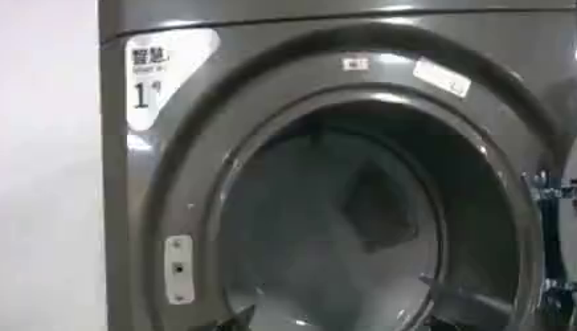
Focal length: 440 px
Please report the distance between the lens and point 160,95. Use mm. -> 170 millimeters.
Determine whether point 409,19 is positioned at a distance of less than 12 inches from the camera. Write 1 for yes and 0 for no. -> 1
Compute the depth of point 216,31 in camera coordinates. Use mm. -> 172 millimeters.
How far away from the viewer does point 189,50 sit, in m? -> 0.170 meters.
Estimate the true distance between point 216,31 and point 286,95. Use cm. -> 3.7 centimeters.
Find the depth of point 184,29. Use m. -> 0.171 meters.
